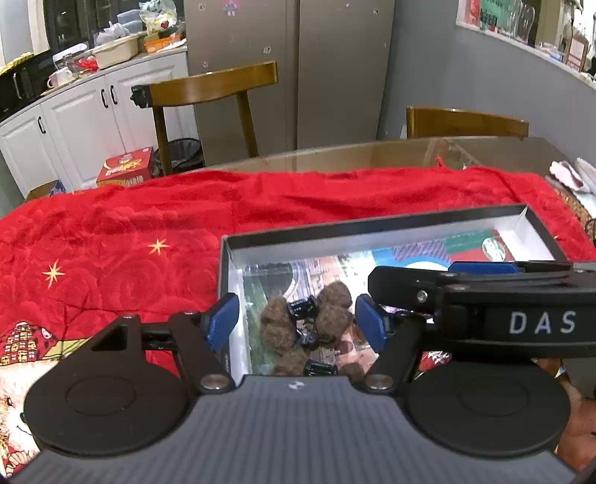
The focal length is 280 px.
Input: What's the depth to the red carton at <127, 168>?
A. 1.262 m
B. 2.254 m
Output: A. 1.262 m
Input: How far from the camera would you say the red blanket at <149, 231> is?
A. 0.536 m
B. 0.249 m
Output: B. 0.249 m
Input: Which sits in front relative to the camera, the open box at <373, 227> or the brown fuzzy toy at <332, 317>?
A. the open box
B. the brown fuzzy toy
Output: B. the brown fuzzy toy
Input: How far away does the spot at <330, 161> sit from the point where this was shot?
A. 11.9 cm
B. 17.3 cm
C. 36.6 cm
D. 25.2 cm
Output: C. 36.6 cm
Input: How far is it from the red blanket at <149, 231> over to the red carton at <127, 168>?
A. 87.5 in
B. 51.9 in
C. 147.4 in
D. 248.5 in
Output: B. 51.9 in
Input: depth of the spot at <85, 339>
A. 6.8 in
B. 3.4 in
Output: A. 6.8 in
